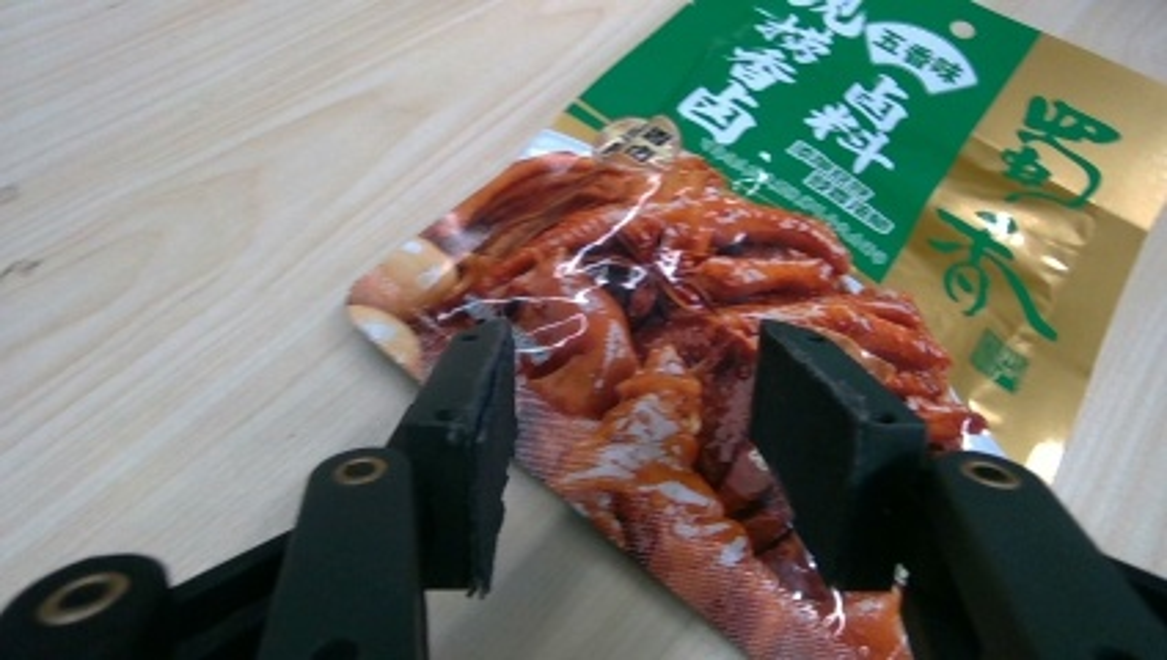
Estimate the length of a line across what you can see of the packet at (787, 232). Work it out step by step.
Physical span ≈ 16.3 cm
Edge pixels: (603, 78), (1055, 455)
Apparent span = √((1055 − 603)² + (455 − 78)²) = 589 px
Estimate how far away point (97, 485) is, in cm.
13.1
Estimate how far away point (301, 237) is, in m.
0.164
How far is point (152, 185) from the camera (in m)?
0.167
